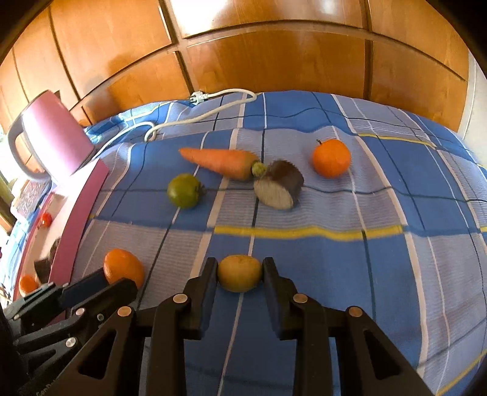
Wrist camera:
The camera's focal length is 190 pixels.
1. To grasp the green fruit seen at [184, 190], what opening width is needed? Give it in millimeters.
About 35 mm.
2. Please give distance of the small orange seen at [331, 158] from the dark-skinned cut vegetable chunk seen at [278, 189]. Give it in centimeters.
About 6.2 cm.
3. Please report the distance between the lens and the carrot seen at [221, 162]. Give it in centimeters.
About 18.5 cm.
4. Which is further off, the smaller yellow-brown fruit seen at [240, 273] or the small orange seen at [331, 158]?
The small orange.
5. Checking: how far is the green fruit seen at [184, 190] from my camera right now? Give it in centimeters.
About 16.4 cm.
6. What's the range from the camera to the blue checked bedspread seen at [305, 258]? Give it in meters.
About 0.126 m.
